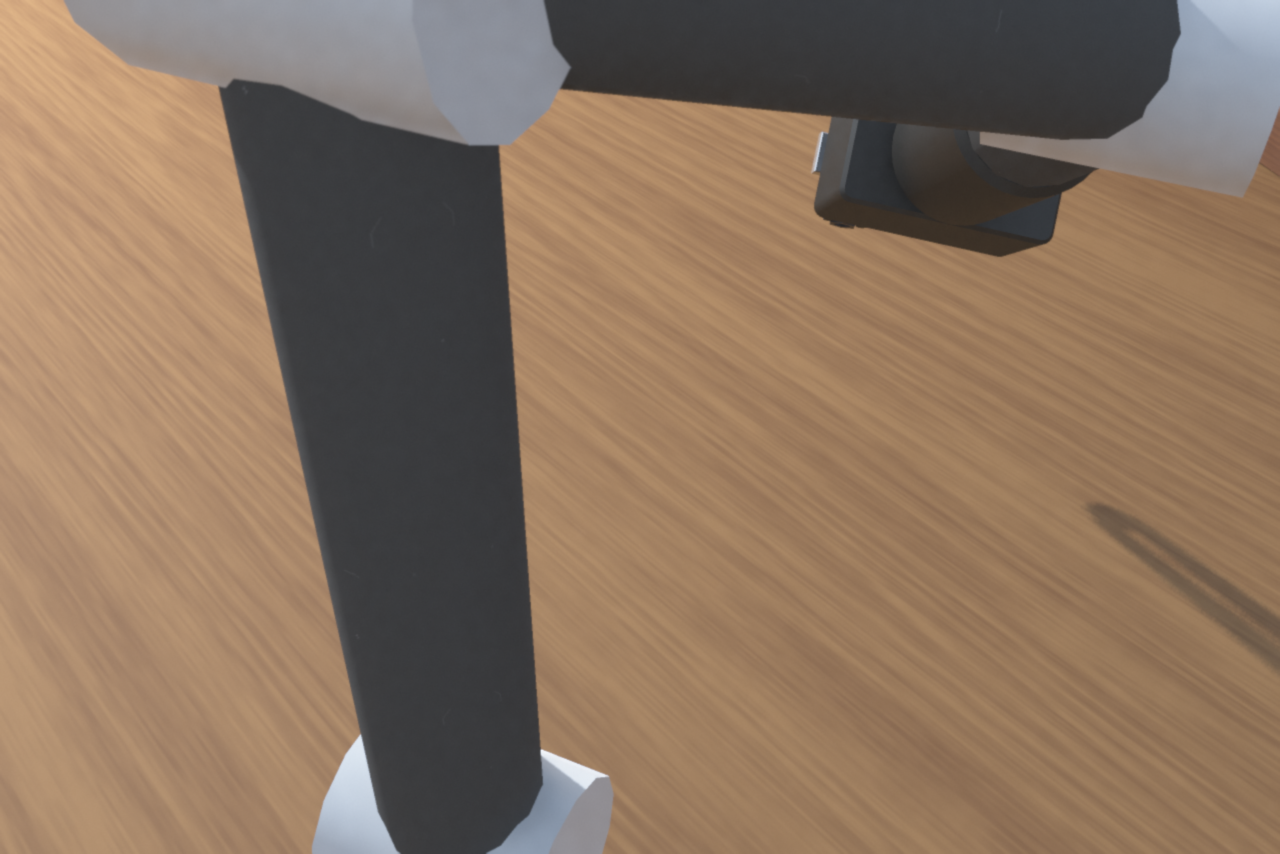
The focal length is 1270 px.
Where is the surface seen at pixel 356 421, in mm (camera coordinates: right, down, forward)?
(-57, -1, 255)

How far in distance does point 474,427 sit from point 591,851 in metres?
0.192

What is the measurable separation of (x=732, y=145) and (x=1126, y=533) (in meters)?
0.455

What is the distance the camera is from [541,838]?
0.360m

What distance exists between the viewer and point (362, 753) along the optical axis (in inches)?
14.99

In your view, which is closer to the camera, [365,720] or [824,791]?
[365,720]

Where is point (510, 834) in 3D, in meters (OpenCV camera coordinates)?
(-0.037, 0.116, 0.362)

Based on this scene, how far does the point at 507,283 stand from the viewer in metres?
0.259

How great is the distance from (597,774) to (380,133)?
238 mm

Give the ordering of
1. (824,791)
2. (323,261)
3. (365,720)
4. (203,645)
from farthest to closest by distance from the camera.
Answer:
(203,645), (824,791), (365,720), (323,261)

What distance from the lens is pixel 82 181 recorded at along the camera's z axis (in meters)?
0.920

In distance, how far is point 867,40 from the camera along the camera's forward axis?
25.7 centimetres

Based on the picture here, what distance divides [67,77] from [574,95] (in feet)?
1.380

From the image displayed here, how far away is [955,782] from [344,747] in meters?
0.262

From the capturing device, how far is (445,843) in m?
0.354

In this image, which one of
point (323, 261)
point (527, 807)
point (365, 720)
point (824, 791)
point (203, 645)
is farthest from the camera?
point (203, 645)

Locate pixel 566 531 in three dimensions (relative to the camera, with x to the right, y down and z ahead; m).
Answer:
(-0.038, 0.054, 0.652)

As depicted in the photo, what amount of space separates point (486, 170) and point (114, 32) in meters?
0.066

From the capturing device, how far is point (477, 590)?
29.3cm

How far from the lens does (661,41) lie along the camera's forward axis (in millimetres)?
233

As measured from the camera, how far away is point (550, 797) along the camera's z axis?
1.213 ft

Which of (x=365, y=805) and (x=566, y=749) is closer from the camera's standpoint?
(x=365, y=805)

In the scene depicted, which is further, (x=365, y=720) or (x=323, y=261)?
(x=365, y=720)
